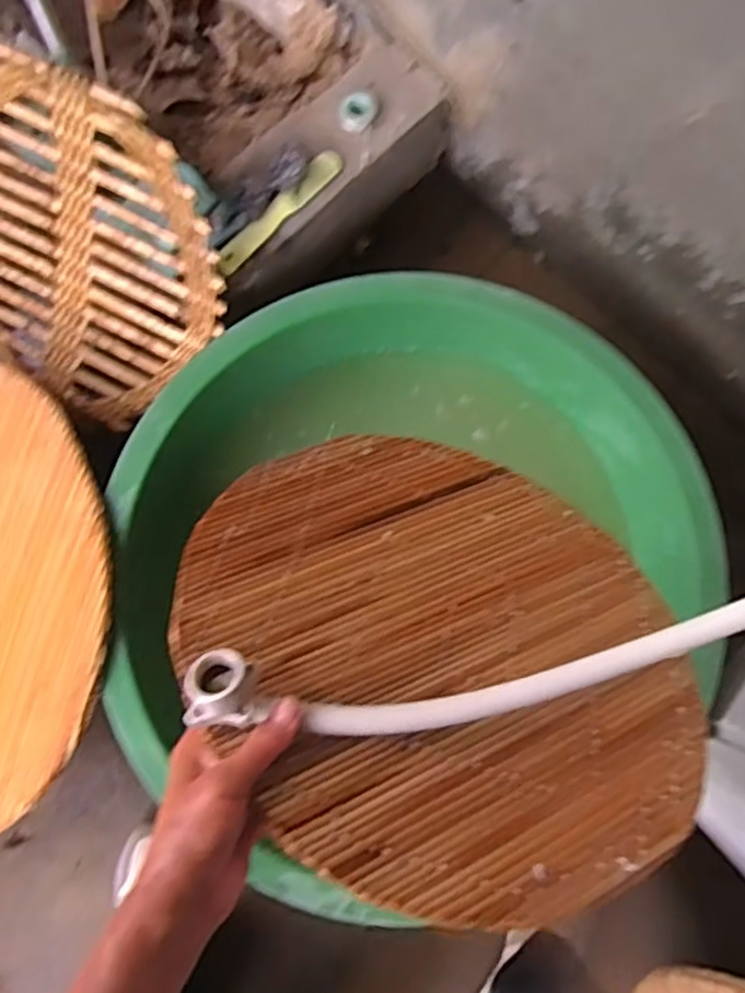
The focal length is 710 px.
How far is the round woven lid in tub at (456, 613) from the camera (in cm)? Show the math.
Edges: (175, 666), (691, 666)
True size ≈ 39.0 cm
Apparent size = 691 − 175 = 516 px
Distance = focal length × true size ÷ apparent size = 710 × 39.0 ÷ 516 = 53.7 cm
